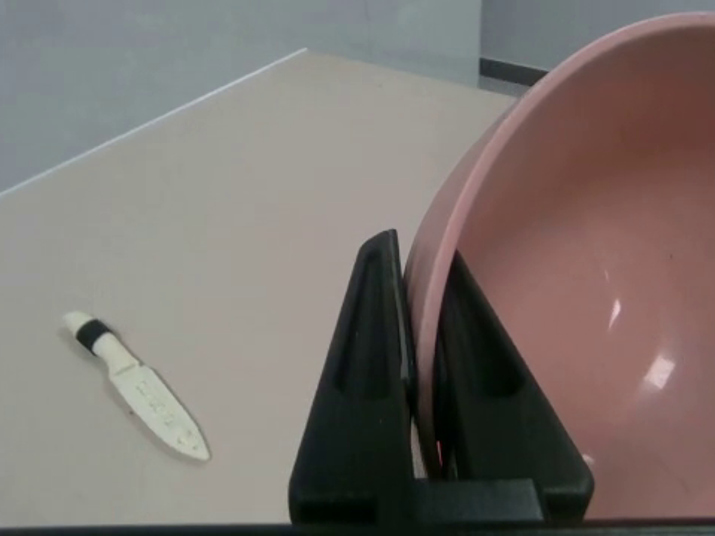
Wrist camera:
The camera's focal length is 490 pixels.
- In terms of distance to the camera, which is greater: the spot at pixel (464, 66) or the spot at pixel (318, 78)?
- the spot at pixel (464, 66)
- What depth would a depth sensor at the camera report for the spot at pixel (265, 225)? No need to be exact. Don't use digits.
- fifty-two centimetres
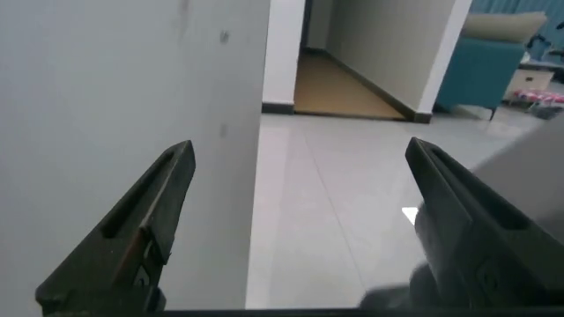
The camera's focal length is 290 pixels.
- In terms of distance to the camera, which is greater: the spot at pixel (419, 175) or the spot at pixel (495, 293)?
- the spot at pixel (419, 175)
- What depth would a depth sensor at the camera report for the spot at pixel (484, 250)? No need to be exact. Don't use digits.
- eight centimetres
